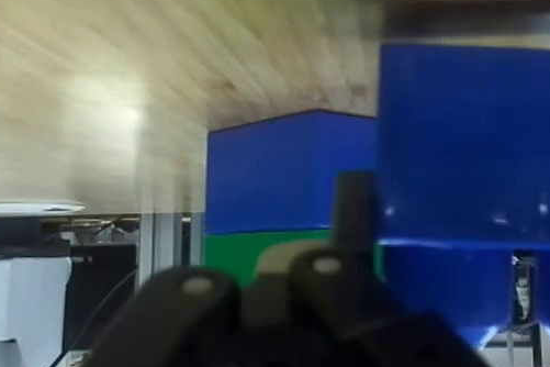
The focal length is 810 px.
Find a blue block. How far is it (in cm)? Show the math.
Position in the image: (545, 146)
Edge pixels: (539, 249), (548, 51)
Apparent size = √((548 − 539)² + (249 − 51)²) = 198 px
True size ≈ 3.5 cm
Distance from the camera = focal length × true size / apparent size = 810 × 3.5 / 198 = 14.3 cm
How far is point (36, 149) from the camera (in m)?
0.331
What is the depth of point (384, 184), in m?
0.141
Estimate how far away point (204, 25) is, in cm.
15.9
